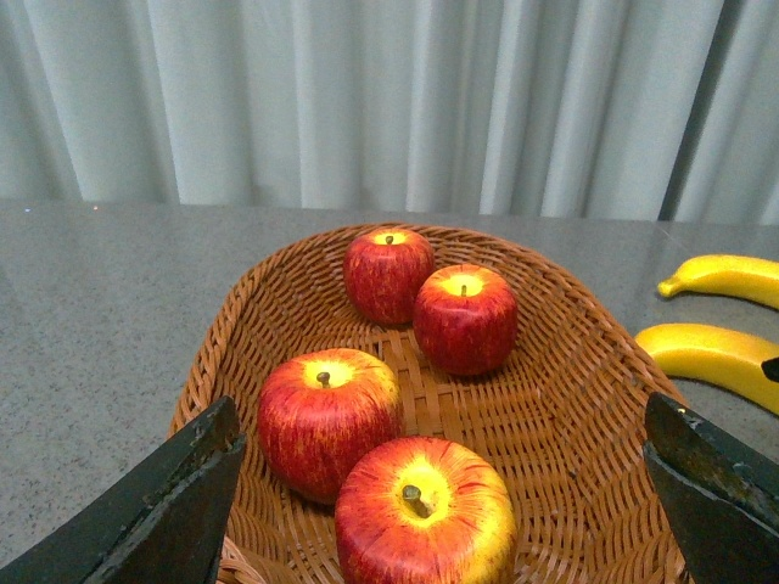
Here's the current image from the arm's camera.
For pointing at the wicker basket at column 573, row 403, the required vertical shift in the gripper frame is down.
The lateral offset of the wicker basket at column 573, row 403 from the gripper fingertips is 10.2 cm to the right.
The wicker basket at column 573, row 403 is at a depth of 28.8 cm.
